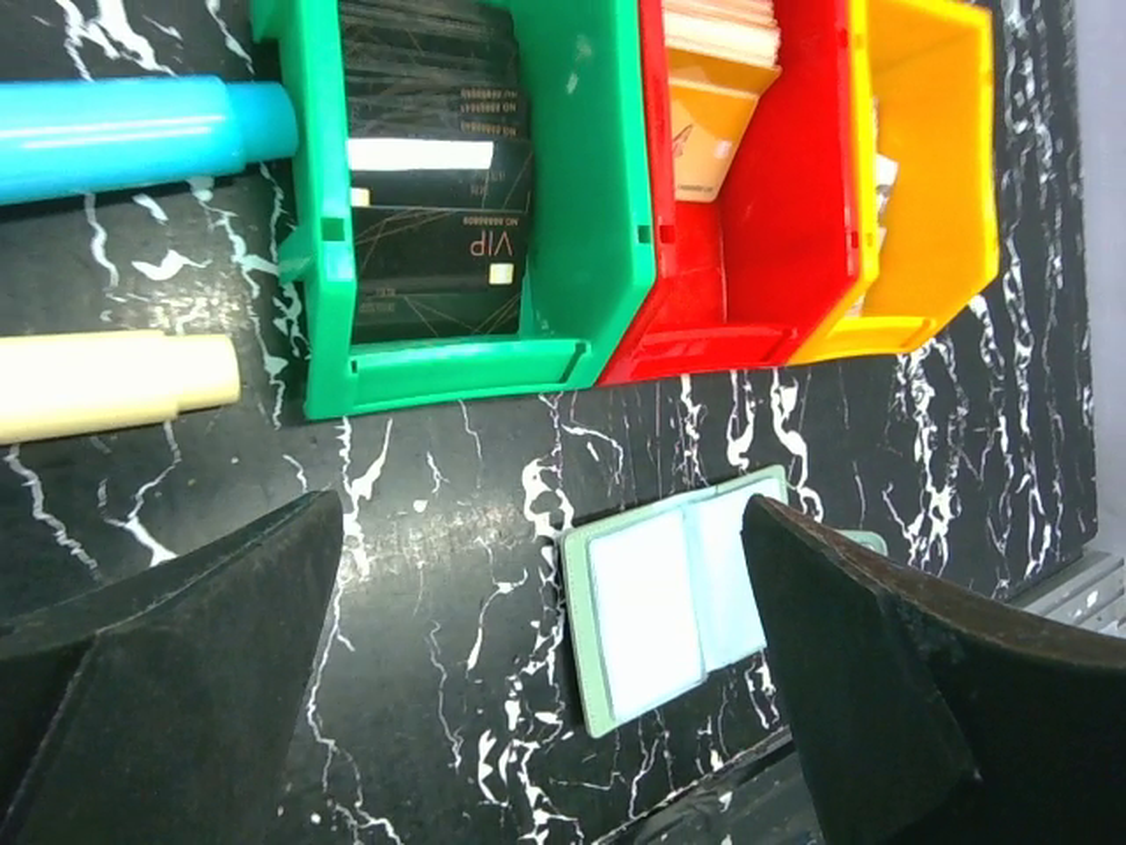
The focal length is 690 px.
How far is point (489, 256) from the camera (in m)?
0.289
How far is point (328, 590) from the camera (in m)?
0.142
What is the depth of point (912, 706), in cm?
8.1
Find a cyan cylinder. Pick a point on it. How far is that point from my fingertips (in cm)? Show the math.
Where the fingertips would meet: at (541, 512), depth: about 14.9 cm
Cyan cylinder: at (115, 132), depth: about 21.1 cm
Forward = object depth - fingertip depth = 21.1 - 14.9 = 6.2 cm
Right of the fingertips: about -13.3 cm
Down from the fingertips: about -11.0 cm
Straight-line distance = sqrt(forward^2 + right^2 + down^2) = sqrt(6.2^2 + (-13.3)^2 + (-11.0)^2) = 18.3 cm
